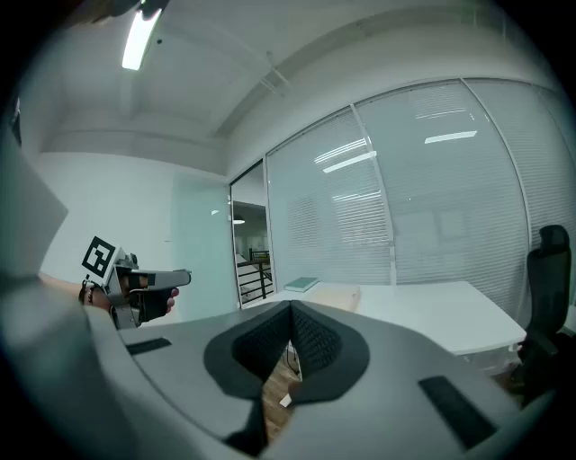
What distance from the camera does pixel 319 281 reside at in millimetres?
1093

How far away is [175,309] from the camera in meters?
1.31

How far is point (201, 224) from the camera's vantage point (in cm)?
175.4

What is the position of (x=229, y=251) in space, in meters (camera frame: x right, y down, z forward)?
(-0.939, 0.331, 2.001)

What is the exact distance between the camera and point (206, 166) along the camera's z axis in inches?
79.98

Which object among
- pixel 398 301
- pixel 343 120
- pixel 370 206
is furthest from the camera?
pixel 343 120

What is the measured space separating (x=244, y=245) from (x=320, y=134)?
10.837ft

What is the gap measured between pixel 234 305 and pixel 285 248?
1.43 m

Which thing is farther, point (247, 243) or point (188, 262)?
point (247, 243)

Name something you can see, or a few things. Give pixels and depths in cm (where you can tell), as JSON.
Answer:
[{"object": "box", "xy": [336, 294]}, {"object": "book", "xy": [301, 285], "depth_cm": 94.7}]

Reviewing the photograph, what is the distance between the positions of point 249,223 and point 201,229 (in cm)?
211.2

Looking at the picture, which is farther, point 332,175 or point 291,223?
point 291,223

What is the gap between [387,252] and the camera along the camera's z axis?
2.578 feet

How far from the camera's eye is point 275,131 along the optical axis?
1.47 m

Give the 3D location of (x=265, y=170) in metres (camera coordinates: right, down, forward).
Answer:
(-0.291, -0.717, 1.538)

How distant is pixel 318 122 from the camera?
1109 millimetres

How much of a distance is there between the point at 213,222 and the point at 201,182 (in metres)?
0.65

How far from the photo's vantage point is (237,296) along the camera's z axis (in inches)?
77.37
